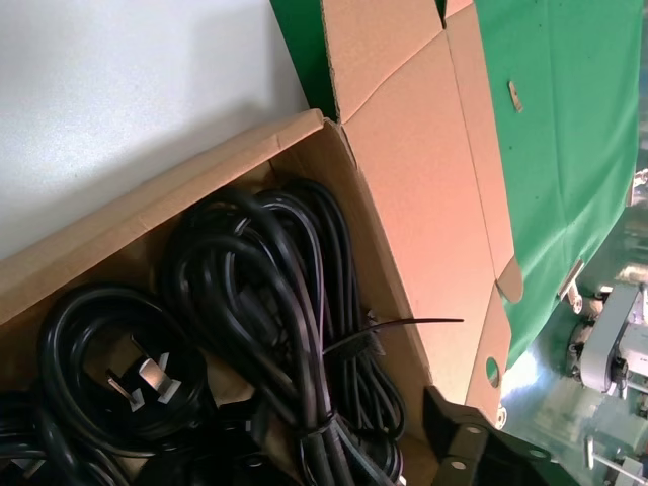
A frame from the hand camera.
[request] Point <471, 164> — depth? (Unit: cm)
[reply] The camera is 32.1 centimetres from point <471, 164>.
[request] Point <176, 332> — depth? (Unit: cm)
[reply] The camera is 16.3 centimetres from point <176, 332>.
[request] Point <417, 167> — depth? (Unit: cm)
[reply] The camera is 23.4 centimetres from point <417, 167>.
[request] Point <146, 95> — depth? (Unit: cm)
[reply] The camera is 16.0 centimetres from point <146, 95>.
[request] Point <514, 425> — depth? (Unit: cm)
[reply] The camera is 251.6 centimetres from point <514, 425>.
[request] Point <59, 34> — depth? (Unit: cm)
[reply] The camera is 13.9 centimetres from point <59, 34>.
